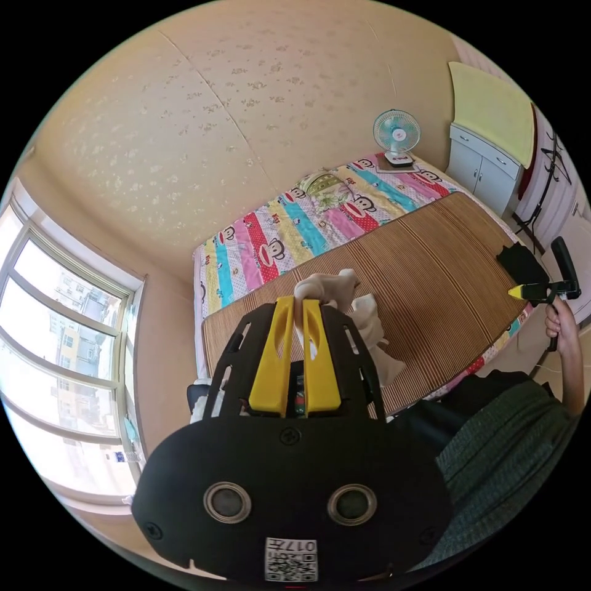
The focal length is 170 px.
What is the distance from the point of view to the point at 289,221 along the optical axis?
1.186 meters

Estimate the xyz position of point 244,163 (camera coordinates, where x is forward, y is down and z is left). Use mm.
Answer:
(1050, -1048, 400)

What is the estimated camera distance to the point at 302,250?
1.035 metres

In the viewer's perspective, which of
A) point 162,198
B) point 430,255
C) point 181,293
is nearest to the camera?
point 430,255

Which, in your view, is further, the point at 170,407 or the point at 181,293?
the point at 181,293

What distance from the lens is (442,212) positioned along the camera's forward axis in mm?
769

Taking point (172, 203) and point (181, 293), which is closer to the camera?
point (172, 203)

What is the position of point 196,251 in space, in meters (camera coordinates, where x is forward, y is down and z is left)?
(1.521, -0.491, 1.002)

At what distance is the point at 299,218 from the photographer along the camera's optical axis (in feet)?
3.825

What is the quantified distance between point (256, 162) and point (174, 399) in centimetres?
193.8

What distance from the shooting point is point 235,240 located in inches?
52.53

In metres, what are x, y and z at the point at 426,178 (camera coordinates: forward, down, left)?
(0.891, -0.926, -0.981)

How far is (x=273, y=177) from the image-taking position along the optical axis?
1.218 m

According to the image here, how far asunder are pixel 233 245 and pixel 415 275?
50.80 inches

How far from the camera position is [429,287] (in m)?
0.676

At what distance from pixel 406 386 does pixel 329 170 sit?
5.433 ft

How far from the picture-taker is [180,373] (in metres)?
1.217

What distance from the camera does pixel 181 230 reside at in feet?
4.342

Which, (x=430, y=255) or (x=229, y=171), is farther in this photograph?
(x=229, y=171)

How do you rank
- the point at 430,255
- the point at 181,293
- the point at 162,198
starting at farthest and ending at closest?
the point at 181,293
the point at 162,198
the point at 430,255

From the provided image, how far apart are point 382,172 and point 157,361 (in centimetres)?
235.0

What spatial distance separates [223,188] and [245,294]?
3.018ft

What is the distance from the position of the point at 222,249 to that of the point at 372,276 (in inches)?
46.38
